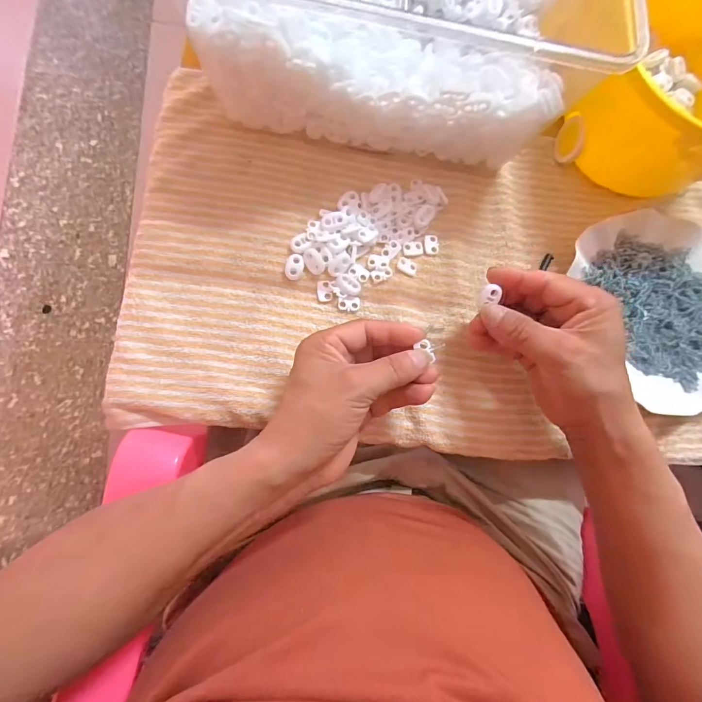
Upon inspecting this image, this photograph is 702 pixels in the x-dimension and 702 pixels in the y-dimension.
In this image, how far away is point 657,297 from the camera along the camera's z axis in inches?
14.20

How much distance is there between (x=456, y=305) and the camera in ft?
1.133

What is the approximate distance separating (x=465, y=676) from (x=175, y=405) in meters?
0.256

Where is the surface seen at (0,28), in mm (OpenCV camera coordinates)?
(-907, -834, 1009)

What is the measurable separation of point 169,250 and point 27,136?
85.4cm

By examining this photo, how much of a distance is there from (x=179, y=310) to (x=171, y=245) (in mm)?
56

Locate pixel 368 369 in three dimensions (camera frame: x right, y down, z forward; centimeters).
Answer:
(1.1, 1.2, 24.9)

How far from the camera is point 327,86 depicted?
0.282 metres

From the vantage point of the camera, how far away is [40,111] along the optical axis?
861 mm

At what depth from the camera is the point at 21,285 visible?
30.78 inches

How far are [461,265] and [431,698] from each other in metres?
0.303

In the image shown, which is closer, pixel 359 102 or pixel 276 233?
pixel 359 102

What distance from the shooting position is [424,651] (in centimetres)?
22.0

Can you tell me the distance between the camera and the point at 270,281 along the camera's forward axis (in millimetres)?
329

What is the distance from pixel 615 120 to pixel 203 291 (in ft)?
1.201

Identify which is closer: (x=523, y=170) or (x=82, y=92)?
(x=523, y=170)

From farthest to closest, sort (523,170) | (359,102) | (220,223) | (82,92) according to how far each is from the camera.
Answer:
(82,92)
(523,170)
(220,223)
(359,102)

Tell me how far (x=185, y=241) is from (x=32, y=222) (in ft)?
2.423

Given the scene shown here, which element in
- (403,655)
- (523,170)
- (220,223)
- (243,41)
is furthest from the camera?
(523,170)

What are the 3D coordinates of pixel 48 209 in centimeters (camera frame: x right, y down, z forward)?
(-63.8, -29.8, 82.3)

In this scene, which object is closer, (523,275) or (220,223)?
(523,275)

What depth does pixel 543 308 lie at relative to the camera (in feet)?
0.994

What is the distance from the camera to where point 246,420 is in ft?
1.007
